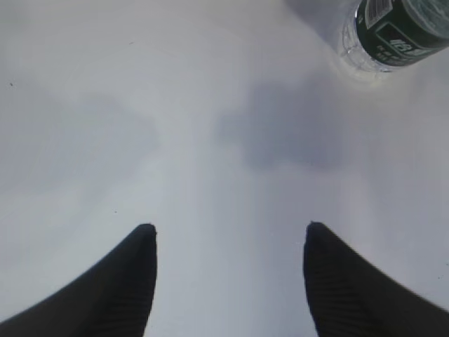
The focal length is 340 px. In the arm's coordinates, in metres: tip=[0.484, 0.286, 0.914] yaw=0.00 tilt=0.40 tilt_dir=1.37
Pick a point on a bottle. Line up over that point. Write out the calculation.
Bottle: pixel (389, 34)
Spot straight below the gripper: (212, 203)
Gap right in the picture ~ 0.103 m
Gap up in the picture ~ 0.109 m
Picture right, in the arm's axes = (cos(yaw), sin(yaw)) = (cos(0.00), sin(0.00)) = (1.000, 0.000)
Picture up, in the arm's axes = (-sin(yaw), cos(yaw)) = (0.000, 1.000)
Move = gap right * picture right + gap up * picture up = 0.103 * (1.000, 0.000) + 0.109 * (0.000, 1.000) = (0.103, 0.109) m
Target = tip + move = (0.484, 0.286) + (0.103, 0.109) = (0.587, 0.395) m
Length of the move = sqrt(0.103**2 + 0.109**2) = 0.150 m
Lined up to begin with (within 0.02 m)? 0.150 >= 0.02, so no
